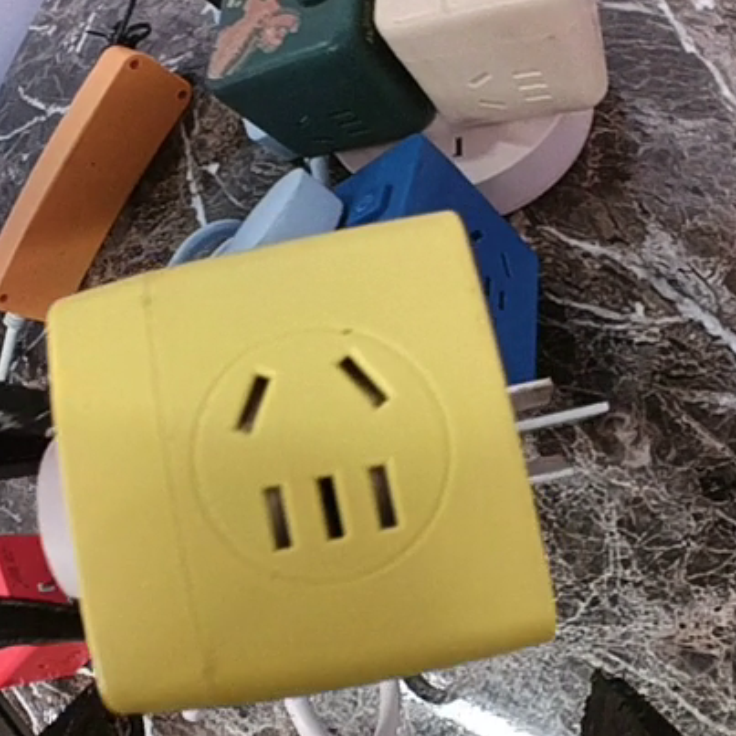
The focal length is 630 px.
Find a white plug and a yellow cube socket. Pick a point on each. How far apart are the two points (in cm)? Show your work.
White plug: pixel (501, 42), depth: about 14.7 cm
Yellow cube socket: pixel (294, 479), depth: about 7.4 cm
Offset across the image: about 11.3 cm
Depth offset = 14.7 - 7.4 = 7.3 cm
Total distance = sqrt(offset across the image^2 + depth offset^2) = sqrt(11.3^2 + 7.3^2) = 13.5 cm
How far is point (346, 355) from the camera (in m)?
0.08
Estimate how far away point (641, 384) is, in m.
0.19
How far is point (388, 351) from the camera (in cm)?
7.7
